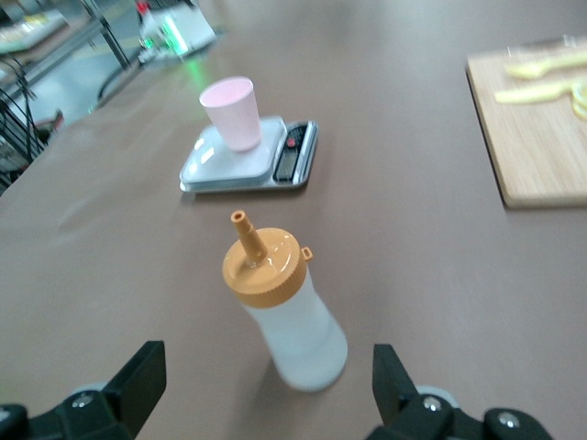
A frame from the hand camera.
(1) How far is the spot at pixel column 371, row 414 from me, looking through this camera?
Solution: about 29.7 centimeters
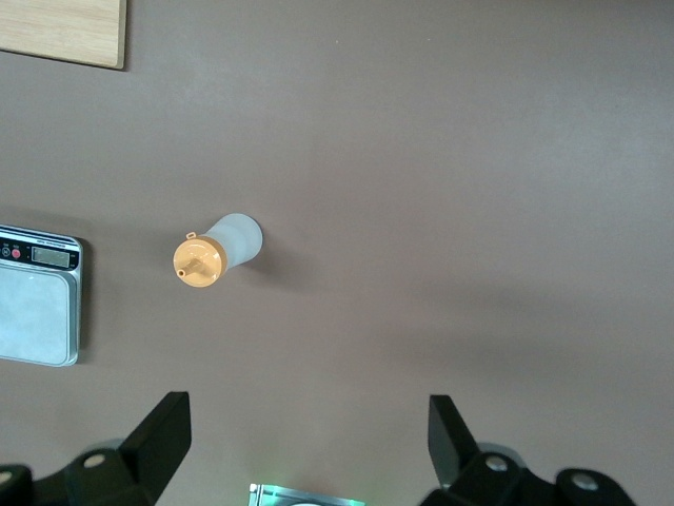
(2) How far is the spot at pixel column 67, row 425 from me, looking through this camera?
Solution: about 66.7 centimeters
